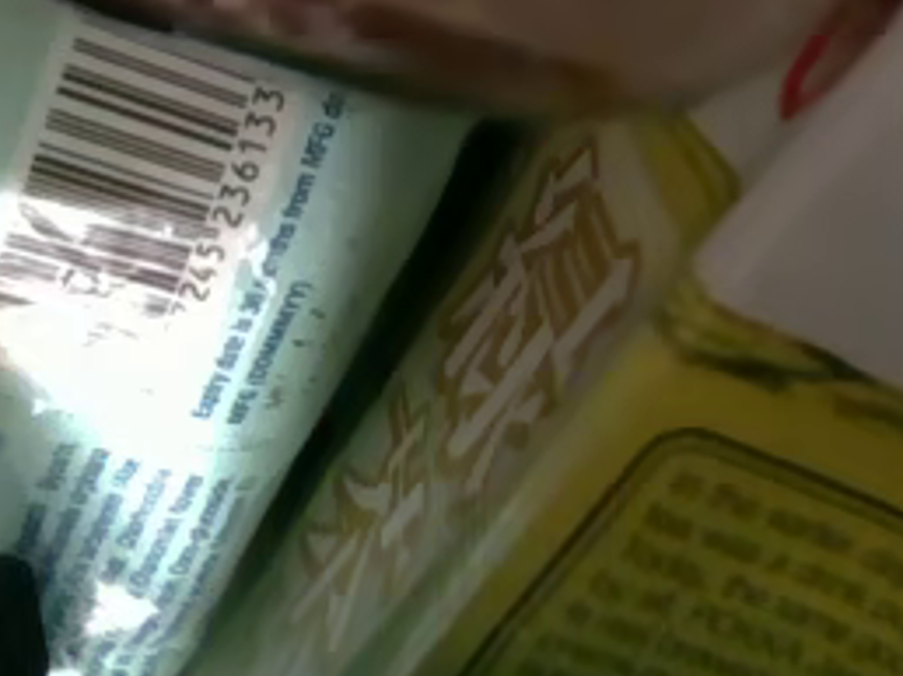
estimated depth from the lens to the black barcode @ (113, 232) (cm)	7.4
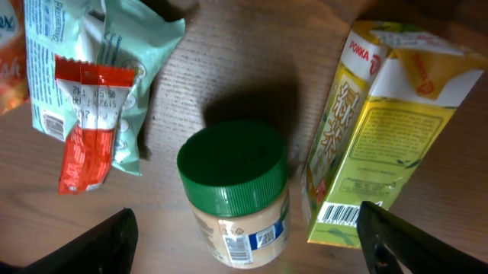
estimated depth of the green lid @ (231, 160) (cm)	13.9
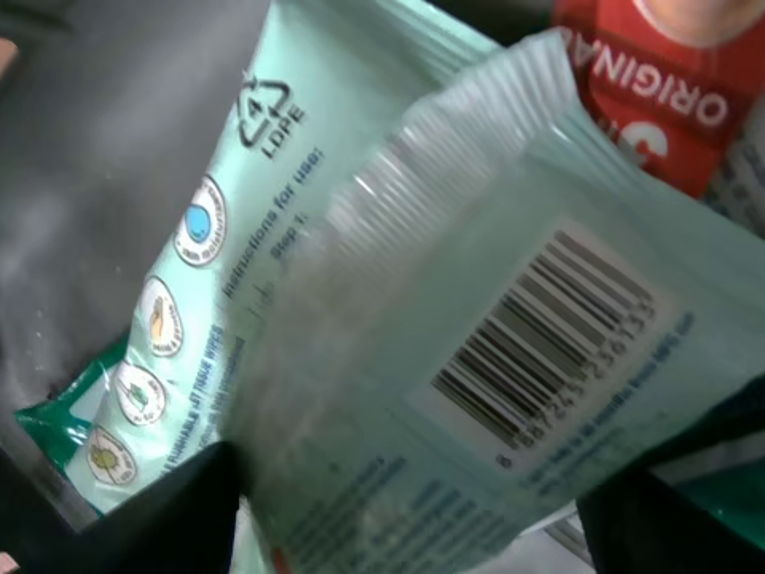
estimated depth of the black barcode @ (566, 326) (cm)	6.9
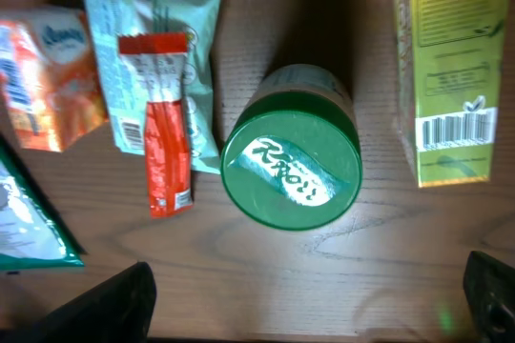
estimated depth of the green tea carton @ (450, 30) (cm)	13.2
